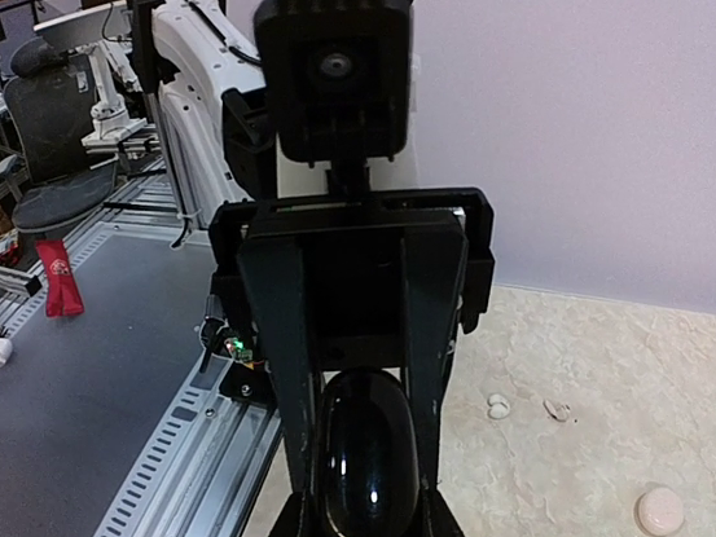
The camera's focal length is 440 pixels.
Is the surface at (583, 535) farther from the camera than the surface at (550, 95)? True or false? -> False
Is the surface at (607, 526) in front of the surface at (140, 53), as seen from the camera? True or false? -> True
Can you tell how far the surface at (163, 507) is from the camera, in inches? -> Approximately 13.6 in
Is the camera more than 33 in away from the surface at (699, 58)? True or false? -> False
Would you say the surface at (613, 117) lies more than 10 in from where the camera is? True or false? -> True
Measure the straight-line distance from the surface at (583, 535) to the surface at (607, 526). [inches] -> Approximately 1.1 in
